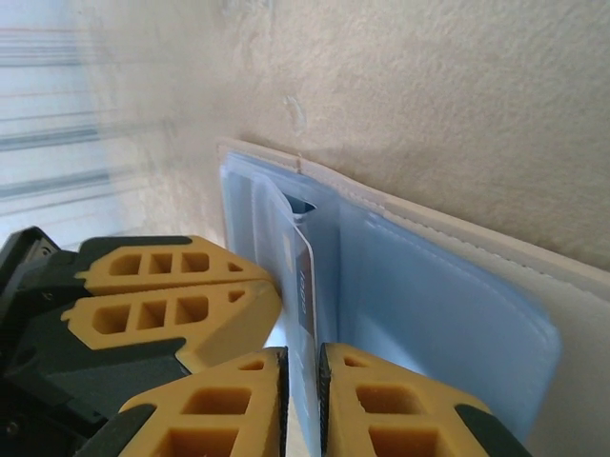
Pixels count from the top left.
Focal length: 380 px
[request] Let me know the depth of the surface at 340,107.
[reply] Roughly 10.3cm.
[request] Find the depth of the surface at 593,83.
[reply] Roughly 5.6cm.
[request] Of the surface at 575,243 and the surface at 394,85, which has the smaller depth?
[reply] The surface at 575,243.
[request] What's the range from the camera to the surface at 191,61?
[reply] Roughly 18.5cm.
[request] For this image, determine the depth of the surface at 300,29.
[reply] Roughly 10.9cm.
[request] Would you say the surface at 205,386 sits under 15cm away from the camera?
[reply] Yes.
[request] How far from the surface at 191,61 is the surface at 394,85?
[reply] Roughly 13.4cm.
